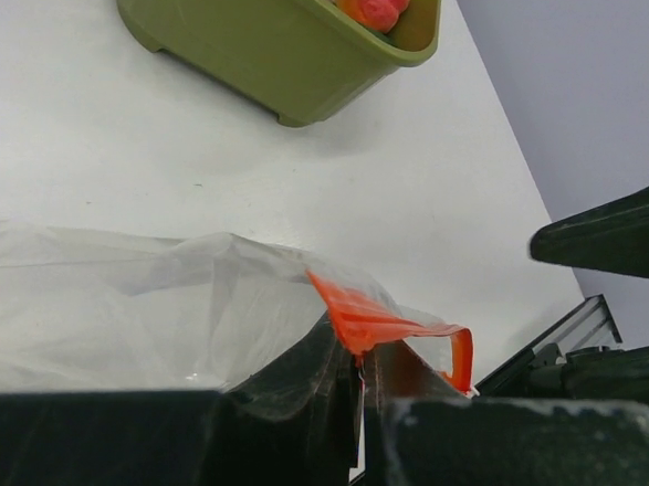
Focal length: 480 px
What depth would a depth sensor at the camera report for pixel (458, 161)? Tell me briefly. It's about 68.9 cm away.
What depth would a depth sensor at the camera report for pixel (274, 341)? Tell me briefly. It's about 43.7 cm away.
What depth would a depth sensor at the camera report for pixel (127, 13)? Tell me briefly. It's about 43.9 cm away.
What depth would a depth sensor at the camera report for pixel (478, 319)? Tell me briefly. It's about 60.4 cm away.
